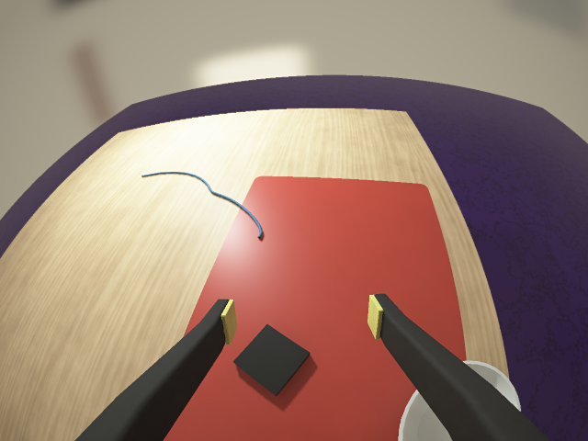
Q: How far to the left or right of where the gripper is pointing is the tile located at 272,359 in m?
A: Left by 0.025 metres
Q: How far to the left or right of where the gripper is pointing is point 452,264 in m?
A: Right by 0.189 metres
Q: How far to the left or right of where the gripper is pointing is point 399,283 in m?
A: Right by 0.111 metres
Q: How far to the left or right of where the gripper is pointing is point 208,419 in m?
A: Left by 0.083 metres
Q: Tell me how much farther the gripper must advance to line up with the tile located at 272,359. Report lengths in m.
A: Approx. 0.063 metres
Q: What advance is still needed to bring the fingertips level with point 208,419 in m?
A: Approx. 0.019 metres
